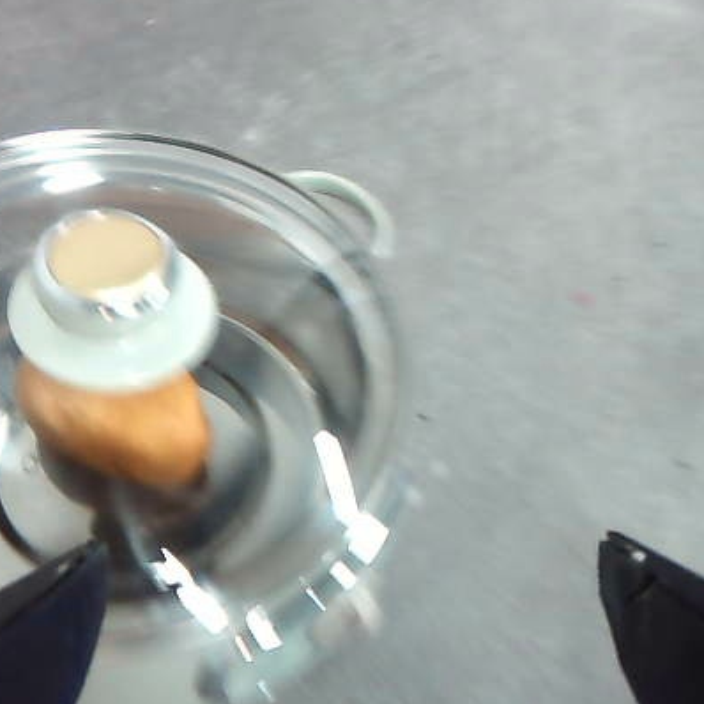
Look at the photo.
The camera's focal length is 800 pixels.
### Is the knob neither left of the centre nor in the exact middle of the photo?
no

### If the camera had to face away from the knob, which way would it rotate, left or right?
right

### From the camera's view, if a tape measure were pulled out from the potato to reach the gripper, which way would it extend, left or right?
right

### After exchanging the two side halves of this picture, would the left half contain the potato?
no

